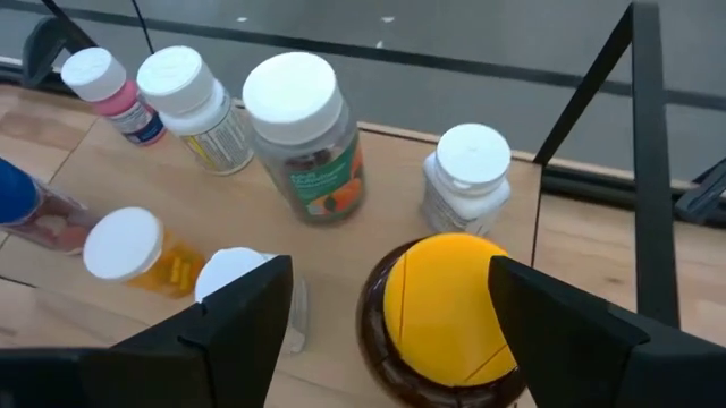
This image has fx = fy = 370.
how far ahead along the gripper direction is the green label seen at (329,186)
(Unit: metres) 0.121 metres
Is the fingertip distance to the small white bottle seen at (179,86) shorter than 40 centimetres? yes
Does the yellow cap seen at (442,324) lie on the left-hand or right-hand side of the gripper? right
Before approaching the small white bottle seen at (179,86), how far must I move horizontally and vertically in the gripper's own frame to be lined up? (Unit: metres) 0.125 metres to the left; 0.045 metres up
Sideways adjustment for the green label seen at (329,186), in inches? 1.2 inches to the left
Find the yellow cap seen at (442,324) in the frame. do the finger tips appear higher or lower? higher
